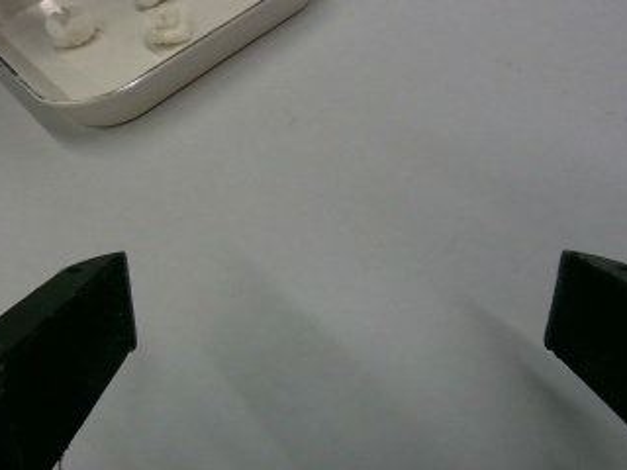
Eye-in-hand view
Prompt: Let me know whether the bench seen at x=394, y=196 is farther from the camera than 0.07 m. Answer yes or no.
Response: yes

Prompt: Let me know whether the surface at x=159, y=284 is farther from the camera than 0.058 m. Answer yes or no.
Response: yes

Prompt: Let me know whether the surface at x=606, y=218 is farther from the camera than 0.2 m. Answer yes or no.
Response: no

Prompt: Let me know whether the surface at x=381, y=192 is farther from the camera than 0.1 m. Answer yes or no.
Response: yes

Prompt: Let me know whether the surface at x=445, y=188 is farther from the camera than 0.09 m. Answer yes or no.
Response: yes

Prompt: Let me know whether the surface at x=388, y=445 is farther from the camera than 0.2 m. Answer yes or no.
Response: no

